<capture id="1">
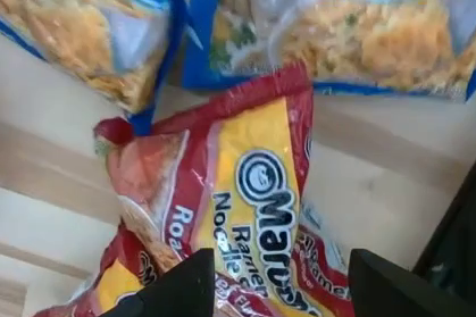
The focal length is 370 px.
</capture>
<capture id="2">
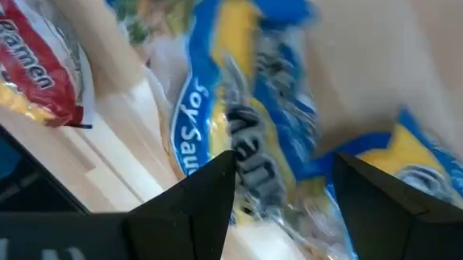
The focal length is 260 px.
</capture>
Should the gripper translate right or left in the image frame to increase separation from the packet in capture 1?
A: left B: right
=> A
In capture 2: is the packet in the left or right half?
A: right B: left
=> B
